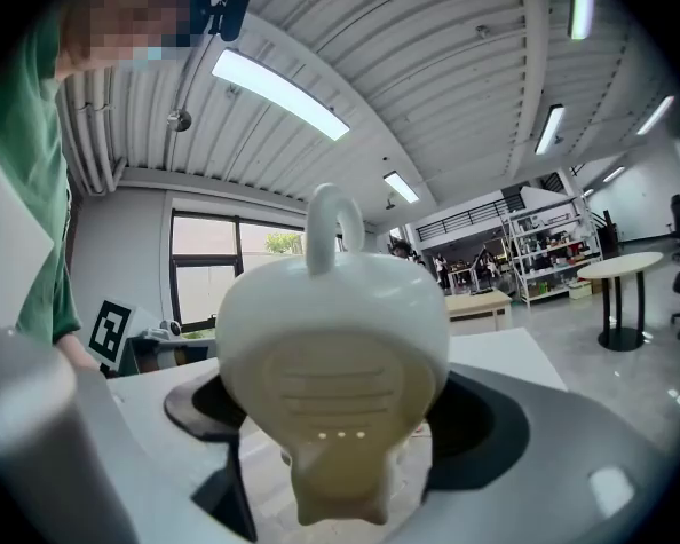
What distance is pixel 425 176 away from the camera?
2.821 metres

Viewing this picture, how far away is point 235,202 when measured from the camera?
2.087 meters

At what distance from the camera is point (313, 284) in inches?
3.95

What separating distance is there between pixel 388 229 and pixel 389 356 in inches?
194.63

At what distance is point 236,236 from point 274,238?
702 mm

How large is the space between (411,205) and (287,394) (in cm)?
482.8

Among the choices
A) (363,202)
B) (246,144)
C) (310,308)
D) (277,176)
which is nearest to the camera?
(310,308)

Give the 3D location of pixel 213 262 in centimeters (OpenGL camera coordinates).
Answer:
(-169.2, 12.7, -199.2)

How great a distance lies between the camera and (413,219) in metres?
4.278

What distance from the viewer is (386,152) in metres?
2.110

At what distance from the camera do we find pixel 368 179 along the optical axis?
268.0 cm

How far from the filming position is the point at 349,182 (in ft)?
8.845

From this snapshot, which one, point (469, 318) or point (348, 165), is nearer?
point (348, 165)

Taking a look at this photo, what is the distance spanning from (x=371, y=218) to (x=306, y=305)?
4586mm

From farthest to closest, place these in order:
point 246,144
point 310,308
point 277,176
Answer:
point 277,176
point 246,144
point 310,308

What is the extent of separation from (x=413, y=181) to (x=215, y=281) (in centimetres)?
369.9

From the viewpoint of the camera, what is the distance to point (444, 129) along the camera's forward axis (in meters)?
1.699

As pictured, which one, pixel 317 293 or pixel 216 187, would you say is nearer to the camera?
pixel 317 293

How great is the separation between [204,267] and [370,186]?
293.6 centimetres

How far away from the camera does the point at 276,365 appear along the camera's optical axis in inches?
3.84

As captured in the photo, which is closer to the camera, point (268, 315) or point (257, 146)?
point (268, 315)

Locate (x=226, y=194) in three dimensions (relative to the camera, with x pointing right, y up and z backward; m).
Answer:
(-1.504, 1.039, -1.920)

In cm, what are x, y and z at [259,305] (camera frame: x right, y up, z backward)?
(-4.9, -2.0, -9.9)
